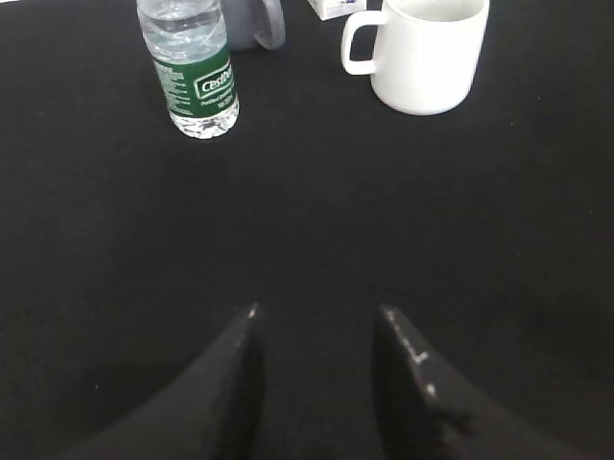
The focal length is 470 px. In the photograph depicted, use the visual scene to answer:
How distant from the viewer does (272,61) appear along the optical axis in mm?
465

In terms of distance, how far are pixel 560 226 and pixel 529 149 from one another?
0.077m

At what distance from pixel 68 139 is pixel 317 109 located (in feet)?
0.697

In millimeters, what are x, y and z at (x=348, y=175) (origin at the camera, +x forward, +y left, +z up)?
(371, -33, 30)

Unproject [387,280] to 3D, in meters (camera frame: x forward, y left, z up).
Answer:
(0.313, -0.053, -0.044)

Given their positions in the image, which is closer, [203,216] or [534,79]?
[203,216]

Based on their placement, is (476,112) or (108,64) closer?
(476,112)

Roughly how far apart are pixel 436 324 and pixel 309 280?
0.278 ft

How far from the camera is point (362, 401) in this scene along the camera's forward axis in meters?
0.267

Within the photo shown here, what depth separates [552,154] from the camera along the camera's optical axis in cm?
38.2

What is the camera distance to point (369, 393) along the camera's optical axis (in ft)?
0.880

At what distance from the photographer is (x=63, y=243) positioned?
1.098 ft

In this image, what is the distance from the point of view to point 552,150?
0.384 metres

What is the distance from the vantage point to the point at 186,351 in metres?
0.286

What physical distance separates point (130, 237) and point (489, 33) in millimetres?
403

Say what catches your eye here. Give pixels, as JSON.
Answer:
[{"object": "water bottle", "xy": [191, 68]}]

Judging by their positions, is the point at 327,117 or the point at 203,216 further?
the point at 327,117

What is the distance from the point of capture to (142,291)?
1.020 feet
